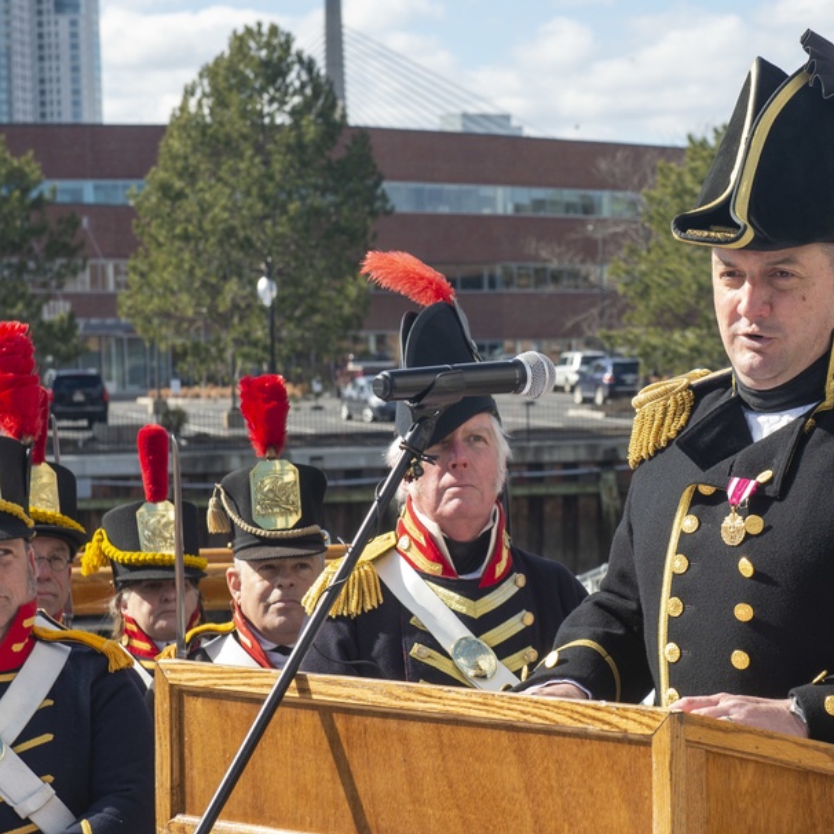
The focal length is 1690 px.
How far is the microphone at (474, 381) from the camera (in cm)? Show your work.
Edges: (373, 386), (552, 373)
Actual size parallel to the image plane ≈ 29.4 cm
Apparent size = sqrt((552 - 373)^2 + (386 - 373)^2) = 179 px
Depth = focal length * actual size / apparent size = 1690 * 29.4 / 179 = 277.6 cm
